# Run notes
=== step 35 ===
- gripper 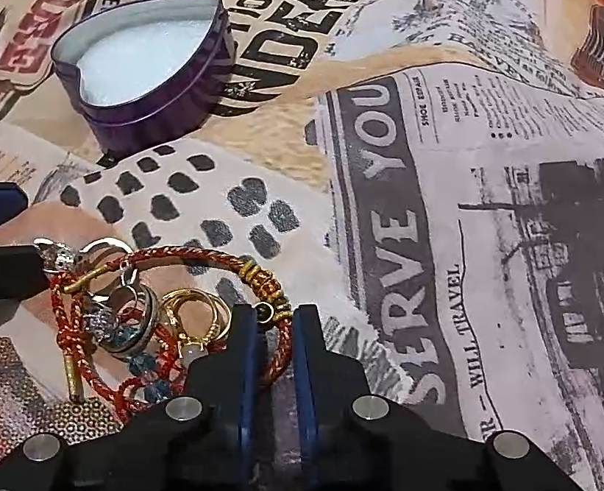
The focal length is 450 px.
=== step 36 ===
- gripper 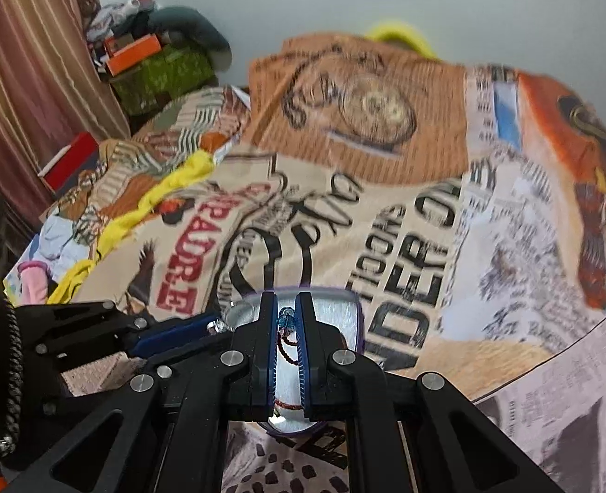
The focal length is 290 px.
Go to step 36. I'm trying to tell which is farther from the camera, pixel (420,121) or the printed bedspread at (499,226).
pixel (420,121)

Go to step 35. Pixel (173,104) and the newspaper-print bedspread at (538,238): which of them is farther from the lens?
pixel (173,104)

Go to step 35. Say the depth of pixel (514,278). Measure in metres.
0.147

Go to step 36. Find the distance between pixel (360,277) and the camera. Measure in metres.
0.217

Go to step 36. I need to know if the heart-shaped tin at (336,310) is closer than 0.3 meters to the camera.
yes

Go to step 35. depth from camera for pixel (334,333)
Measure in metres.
0.125

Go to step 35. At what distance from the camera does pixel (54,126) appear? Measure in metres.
0.226

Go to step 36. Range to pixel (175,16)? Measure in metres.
0.964

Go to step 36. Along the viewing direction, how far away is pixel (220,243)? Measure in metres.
0.256

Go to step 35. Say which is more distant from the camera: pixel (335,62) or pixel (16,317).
pixel (335,62)

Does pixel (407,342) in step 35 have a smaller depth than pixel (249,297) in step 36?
yes

